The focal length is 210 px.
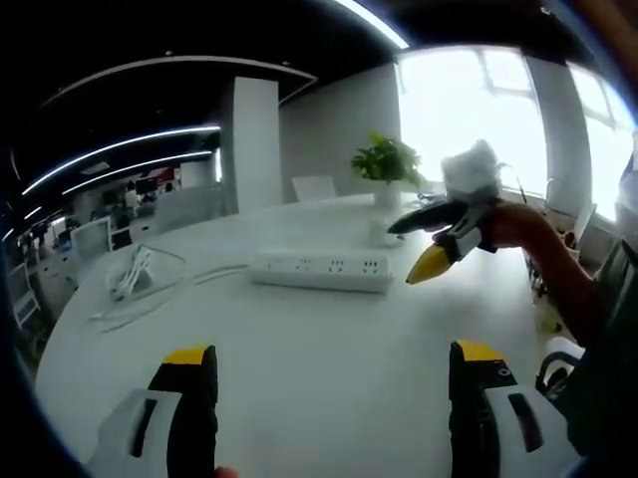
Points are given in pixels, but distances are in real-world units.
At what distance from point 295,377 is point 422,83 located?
2.672 m

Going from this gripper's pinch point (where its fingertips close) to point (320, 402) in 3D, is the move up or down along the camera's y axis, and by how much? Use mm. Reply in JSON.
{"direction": "down", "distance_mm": 57}

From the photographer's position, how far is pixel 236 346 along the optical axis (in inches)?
6.70

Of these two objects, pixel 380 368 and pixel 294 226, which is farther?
pixel 294 226

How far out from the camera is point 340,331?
0.194 m

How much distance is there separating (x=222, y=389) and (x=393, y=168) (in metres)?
0.905

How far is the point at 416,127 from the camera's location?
75.64 inches

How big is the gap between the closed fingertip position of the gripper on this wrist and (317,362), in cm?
5.5

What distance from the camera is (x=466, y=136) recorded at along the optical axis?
5.190 ft

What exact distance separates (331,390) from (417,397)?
6.2cm

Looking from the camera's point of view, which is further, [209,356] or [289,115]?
[289,115]

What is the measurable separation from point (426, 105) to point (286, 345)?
251.9cm

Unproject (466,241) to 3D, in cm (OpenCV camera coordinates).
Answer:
(14.5, -0.4, 18.6)

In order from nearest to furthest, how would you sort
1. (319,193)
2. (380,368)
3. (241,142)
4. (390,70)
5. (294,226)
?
(380,368) → (294,226) → (319,193) → (390,70) → (241,142)

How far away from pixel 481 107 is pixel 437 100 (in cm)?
51.0

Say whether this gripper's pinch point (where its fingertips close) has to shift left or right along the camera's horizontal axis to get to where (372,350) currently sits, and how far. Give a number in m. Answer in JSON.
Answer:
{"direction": "right", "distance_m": 0.042}

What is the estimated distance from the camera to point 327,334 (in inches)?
7.48

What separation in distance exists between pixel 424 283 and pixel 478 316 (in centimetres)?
9.6

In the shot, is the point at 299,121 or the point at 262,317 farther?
the point at 299,121

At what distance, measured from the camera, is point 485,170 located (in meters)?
0.181

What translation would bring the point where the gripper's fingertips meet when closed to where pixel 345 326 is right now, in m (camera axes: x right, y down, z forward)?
(0.022, 0.030, 0.076)

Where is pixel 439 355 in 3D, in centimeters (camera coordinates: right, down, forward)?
(9.5, 9.3, 14.3)

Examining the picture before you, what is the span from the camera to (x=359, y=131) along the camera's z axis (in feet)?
7.788

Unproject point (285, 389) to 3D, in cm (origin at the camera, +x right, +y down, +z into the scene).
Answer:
(-3.0, 10.5, 12.6)

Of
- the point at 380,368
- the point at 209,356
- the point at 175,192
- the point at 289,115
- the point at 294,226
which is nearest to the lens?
the point at 209,356

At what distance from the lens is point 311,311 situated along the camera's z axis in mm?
229

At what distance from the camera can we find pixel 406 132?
2.021 meters
